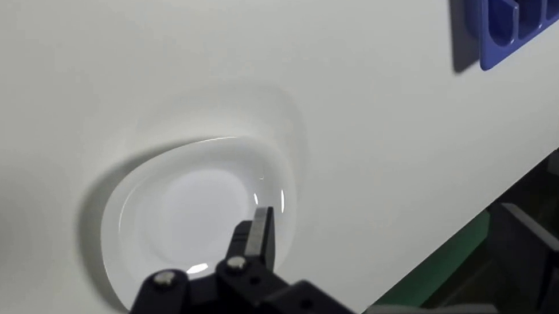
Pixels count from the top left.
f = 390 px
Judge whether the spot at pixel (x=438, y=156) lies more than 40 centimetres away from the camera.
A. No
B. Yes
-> B. Yes
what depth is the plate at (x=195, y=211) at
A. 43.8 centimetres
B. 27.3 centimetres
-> A. 43.8 centimetres
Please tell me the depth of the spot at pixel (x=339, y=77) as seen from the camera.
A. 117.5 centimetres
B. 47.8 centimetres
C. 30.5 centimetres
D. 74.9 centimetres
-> B. 47.8 centimetres
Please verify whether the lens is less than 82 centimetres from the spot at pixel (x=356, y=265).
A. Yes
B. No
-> A. Yes
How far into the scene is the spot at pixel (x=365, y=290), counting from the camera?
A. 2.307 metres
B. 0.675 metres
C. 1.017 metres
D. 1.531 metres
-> B. 0.675 metres
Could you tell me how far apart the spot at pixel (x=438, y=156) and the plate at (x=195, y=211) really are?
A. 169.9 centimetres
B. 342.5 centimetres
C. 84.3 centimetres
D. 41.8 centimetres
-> D. 41.8 centimetres
